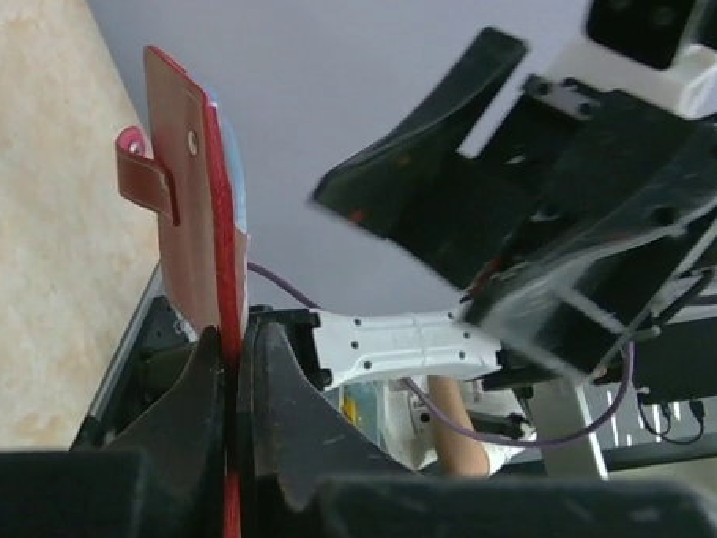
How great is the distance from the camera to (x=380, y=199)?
273mm

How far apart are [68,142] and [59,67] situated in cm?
7.1

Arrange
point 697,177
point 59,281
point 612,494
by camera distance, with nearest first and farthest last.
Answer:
point 612,494, point 697,177, point 59,281

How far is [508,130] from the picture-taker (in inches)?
12.26

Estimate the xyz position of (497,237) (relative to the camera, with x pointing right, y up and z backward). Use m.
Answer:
(0.055, 0.013, -0.291)

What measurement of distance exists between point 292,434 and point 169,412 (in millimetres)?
19

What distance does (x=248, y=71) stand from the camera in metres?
0.73

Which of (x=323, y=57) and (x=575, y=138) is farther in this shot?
(x=323, y=57)

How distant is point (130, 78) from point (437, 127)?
1.828 feet

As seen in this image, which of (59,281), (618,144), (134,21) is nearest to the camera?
(618,144)

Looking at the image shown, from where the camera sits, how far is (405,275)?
0.88 m

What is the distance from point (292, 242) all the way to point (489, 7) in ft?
1.14

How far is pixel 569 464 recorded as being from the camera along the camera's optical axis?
1126 millimetres

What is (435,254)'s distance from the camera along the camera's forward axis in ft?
0.98

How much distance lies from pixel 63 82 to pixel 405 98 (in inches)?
14.40

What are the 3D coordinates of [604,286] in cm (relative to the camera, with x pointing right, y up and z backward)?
(8.6, -0.6, -26.1)

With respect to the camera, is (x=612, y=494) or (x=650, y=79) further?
(x=650, y=79)

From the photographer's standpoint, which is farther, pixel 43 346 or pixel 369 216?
pixel 43 346

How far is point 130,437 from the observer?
8.6 centimetres

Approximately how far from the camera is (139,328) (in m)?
0.59

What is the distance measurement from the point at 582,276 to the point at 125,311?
426 millimetres

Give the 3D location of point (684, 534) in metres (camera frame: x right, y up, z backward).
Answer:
(0.016, -0.013, -0.037)

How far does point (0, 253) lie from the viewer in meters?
0.41
